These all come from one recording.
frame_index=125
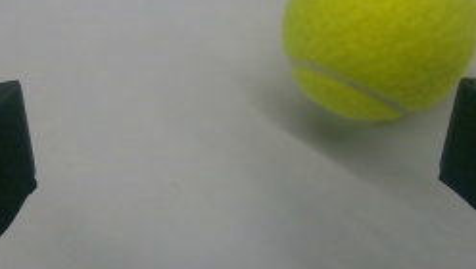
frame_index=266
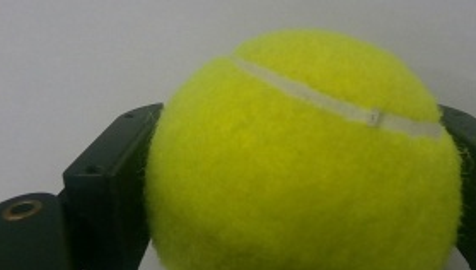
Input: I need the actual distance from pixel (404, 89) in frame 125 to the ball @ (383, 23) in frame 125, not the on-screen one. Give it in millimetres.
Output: Approximately 22 mm
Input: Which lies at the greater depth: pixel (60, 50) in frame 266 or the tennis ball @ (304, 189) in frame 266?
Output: Pixel (60, 50) in frame 266
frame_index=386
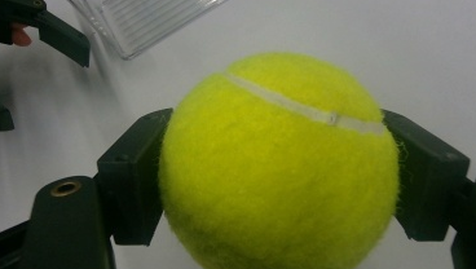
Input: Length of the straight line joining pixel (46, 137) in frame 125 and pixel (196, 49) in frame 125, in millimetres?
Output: Approximately 86 mm
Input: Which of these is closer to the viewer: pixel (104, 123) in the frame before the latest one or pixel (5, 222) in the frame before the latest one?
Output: Pixel (5, 222) in the frame before the latest one
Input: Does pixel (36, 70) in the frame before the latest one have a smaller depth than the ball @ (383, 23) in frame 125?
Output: Nope
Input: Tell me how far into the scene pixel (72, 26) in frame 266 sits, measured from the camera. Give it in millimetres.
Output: Approximately 164 mm
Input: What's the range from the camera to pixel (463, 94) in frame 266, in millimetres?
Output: Approximately 115 mm
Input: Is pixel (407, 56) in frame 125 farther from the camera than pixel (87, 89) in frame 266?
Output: Nope
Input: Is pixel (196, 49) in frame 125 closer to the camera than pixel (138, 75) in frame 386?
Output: Yep
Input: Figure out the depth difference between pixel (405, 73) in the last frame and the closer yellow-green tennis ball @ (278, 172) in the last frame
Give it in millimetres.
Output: Approximately 122 mm
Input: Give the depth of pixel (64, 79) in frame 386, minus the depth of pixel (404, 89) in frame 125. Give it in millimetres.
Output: 132 mm
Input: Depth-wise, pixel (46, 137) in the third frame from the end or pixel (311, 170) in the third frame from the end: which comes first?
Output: Pixel (311, 170) in the third frame from the end
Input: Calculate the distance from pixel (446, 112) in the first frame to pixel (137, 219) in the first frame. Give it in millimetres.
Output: Approximately 133 mm
